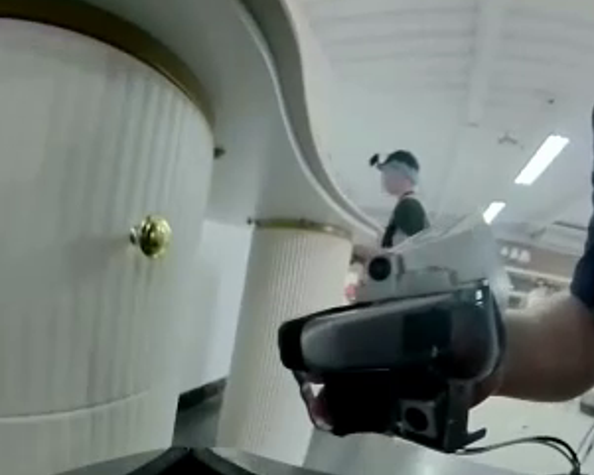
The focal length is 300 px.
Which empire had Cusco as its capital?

The Inca Empire

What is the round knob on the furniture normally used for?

It is used for pulling the furniture open.

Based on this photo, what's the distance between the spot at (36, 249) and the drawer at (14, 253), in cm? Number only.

1.2

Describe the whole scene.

White, ribbed furniture with gold trim and a curved top fills the left side, and a forearm comes in from the right with its hand on a bulky dark device with a cable nearby. Behind them, a person in a dark cap and dark top stands in a bright room with a white ceiling and long lights. The view is tilted and a little blurry.

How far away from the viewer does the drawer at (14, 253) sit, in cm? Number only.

10.3

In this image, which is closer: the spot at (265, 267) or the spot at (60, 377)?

spot at (60, 377)

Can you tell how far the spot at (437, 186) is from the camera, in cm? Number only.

496.1

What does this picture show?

It shows a tilted indoor view of white fluted furniture with a round gold knob, a hand holding a dark device, and a person in a cap in the background.

